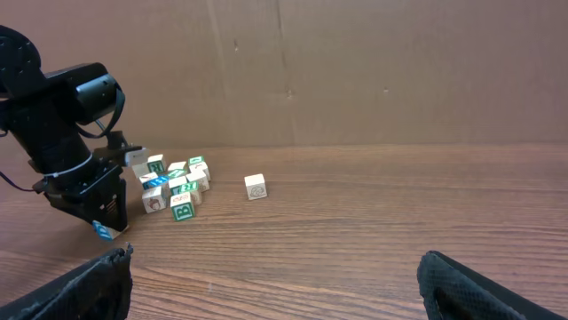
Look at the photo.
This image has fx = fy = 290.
Is it the spot at pixel (170, 198) or the spot at pixel (51, 146) that's closer to the camera?

Should be the spot at pixel (51, 146).

Is it the spot at pixel (132, 218) or the spot at pixel (372, 88) that's closer to the camera?

Should be the spot at pixel (132, 218).

Is it the spot at pixel (189, 236) or the spot at pixel (227, 36) that's closer to the camera?

Should be the spot at pixel (189, 236).

In the actual world, the spot at pixel (533, 126) is how far from the spot at pixel (170, 198), in millimetres?

About 645 millimeters apart.

So how far away from us is the spot at pixel (533, 126) in this picture, in millimetres?

Maybe 515 millimeters.

So how far is the spot at pixel (227, 36) from the spot at pixel (132, 218), in millimetres?

Straight line: 391 millimeters.

Estimate how far the spot at pixel (189, 236) lies from the spot at pixel (51, 146) in the physical scene. I need it in millimetres.

They're about 205 millimeters apart.

